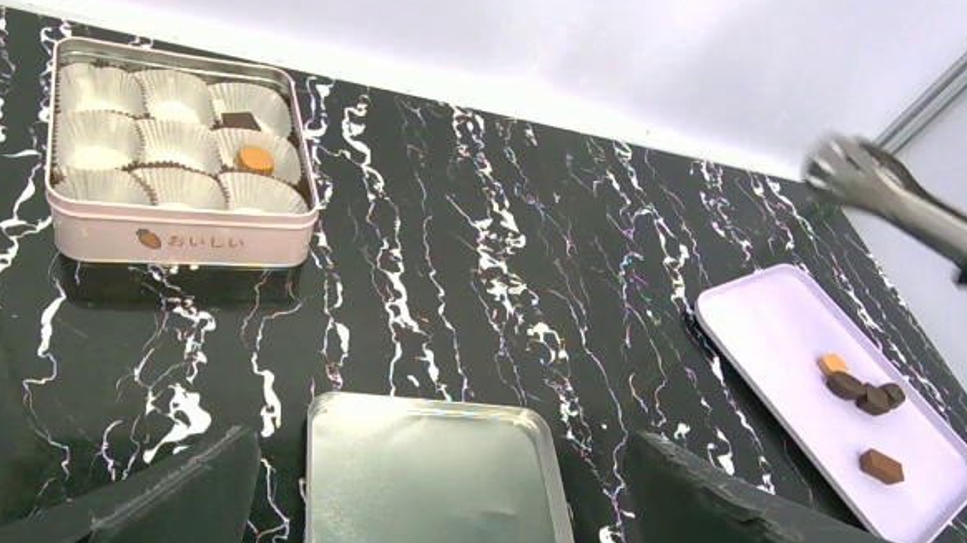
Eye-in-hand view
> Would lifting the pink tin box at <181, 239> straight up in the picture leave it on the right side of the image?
No.
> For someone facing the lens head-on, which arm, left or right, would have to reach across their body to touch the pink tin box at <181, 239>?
Left.
